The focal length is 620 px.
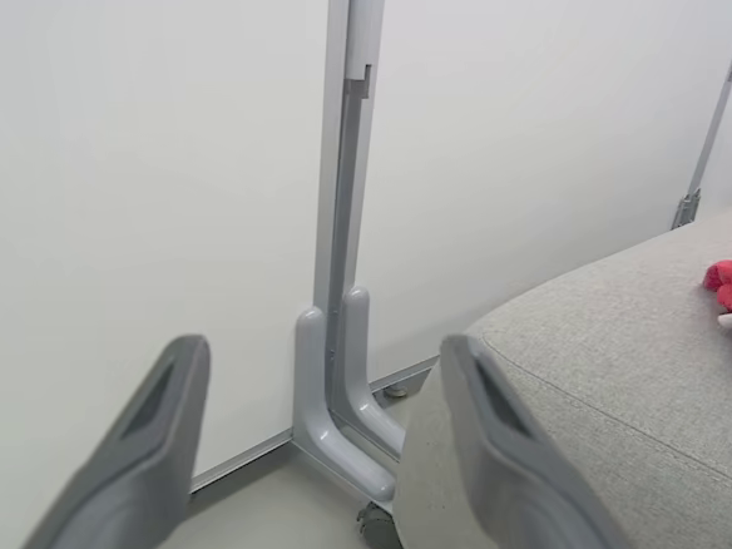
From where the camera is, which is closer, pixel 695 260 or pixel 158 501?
pixel 158 501

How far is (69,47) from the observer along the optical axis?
1.424 ft

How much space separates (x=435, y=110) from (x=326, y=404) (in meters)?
0.381

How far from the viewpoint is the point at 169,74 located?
494 mm

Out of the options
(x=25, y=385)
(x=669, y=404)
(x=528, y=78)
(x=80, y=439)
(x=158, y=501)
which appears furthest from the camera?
(x=528, y=78)

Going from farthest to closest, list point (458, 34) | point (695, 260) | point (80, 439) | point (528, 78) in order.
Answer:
1. point (528, 78)
2. point (458, 34)
3. point (695, 260)
4. point (80, 439)

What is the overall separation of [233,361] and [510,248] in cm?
52.1

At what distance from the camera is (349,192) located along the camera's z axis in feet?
2.275

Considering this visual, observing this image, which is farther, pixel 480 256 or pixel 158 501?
pixel 480 256

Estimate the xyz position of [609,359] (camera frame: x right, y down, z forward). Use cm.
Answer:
(17.2, 6.0, 43.8)

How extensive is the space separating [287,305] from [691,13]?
3.089 ft

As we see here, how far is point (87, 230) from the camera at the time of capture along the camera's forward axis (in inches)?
19.14

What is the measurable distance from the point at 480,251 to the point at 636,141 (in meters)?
0.451

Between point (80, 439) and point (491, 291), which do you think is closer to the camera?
point (80, 439)

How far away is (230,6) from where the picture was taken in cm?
51.2

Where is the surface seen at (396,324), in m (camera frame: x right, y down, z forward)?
(0.042, 0.069, 0.849)

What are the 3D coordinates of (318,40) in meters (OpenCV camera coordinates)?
(-0.045, -0.219, 0.588)

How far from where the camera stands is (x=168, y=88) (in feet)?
1.633

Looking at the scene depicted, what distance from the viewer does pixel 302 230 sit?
0.654 m

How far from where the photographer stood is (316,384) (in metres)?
0.746

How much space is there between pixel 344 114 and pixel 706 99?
3.301 feet

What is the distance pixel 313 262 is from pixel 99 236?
248 millimetres

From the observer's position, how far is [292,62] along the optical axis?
0.574 m
